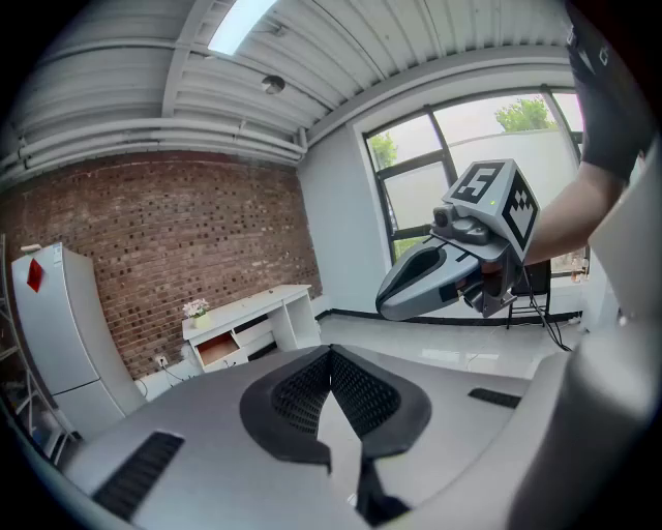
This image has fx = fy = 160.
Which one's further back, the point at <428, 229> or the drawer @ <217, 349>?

The point at <428, 229>.

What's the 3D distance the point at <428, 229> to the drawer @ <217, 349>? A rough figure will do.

248cm.

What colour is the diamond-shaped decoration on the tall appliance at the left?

Red

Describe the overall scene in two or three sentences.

A gripper with dark, textured fingers fills the bottom of this wide-angle indoor view, while a person's arm on the right holds another grey gripper topped with a cube of black-and-white markers. Behind them is a room with a brick wall, a tall silver appliance, a white desk with flowers on it, and large dark-framed windows. The ceiling is white and ribbed, with pipes and a bright light.

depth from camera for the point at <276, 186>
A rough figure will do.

210cm.

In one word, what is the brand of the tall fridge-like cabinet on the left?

Can't tell; no brand name is readable in the photo.

